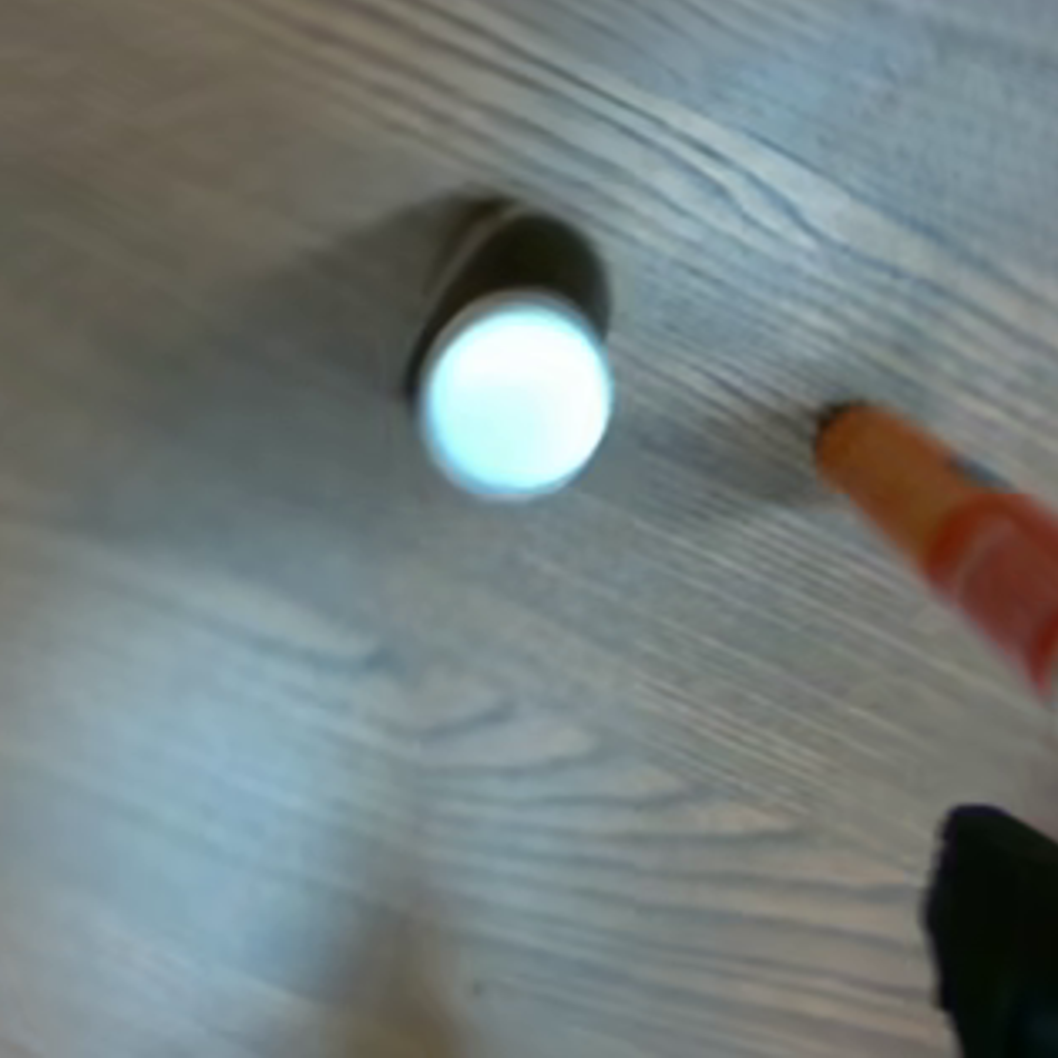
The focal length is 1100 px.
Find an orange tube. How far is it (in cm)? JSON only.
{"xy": [1012, 565], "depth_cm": 19.1}
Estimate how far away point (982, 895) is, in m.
0.09
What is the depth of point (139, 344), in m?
0.28
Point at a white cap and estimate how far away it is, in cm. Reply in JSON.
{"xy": [512, 401], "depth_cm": 17.2}
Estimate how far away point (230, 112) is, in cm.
26.8
